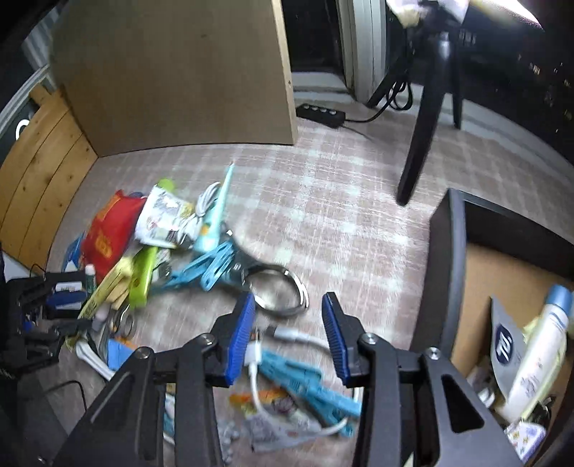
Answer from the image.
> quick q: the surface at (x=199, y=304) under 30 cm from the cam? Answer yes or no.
Yes
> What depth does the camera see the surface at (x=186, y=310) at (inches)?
7.2
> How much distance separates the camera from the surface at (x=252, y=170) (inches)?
9.4
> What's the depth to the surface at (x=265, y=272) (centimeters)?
18.4
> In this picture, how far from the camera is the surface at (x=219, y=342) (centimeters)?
7.7
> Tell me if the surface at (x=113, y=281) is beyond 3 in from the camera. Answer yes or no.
Yes
